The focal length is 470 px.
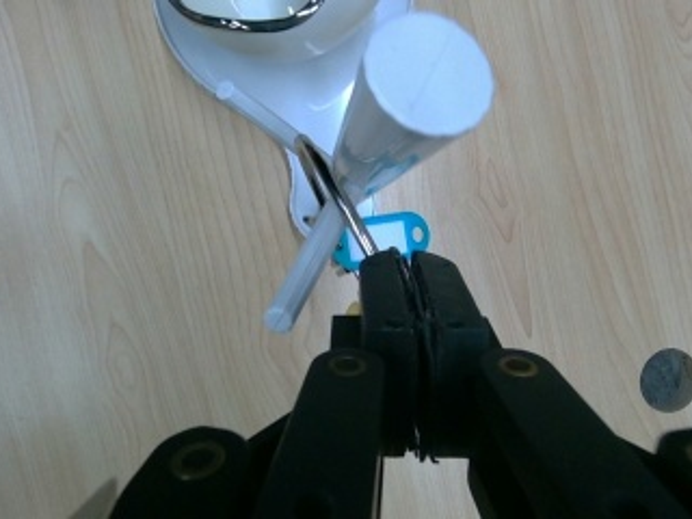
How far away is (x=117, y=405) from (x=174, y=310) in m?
0.073

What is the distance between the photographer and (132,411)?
1.036 ft

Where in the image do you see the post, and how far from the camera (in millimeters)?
[422,83], 68 millimeters

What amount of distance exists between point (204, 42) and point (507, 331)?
287mm

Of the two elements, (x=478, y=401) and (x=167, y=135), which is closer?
(x=478, y=401)

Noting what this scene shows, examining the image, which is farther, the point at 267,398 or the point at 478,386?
the point at 267,398

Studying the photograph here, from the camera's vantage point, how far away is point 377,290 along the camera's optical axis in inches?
3.65

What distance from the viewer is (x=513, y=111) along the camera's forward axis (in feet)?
1.097

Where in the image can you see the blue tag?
(392, 232)

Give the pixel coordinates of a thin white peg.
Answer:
(295, 284)

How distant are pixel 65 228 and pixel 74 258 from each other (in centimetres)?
2.0

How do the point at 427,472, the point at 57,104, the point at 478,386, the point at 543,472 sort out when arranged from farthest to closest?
the point at 427,472 → the point at 57,104 → the point at 478,386 → the point at 543,472

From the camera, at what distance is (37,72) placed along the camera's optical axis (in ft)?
0.997

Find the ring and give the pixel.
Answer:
(353, 260)

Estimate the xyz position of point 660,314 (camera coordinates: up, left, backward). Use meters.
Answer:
(-0.042, -0.242, -0.351)

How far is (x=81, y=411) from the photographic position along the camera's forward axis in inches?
12.32

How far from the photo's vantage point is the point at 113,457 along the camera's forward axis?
1.035ft

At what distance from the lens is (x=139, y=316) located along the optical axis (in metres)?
0.315

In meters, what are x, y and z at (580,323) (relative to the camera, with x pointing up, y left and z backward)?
(-0.048, -0.176, -0.345)

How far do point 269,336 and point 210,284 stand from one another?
0.052 metres

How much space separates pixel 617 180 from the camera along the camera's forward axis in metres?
0.344
